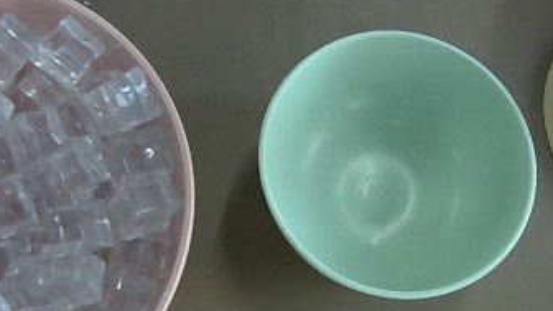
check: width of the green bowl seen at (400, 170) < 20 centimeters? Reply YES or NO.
YES
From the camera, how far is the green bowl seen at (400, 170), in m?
0.406
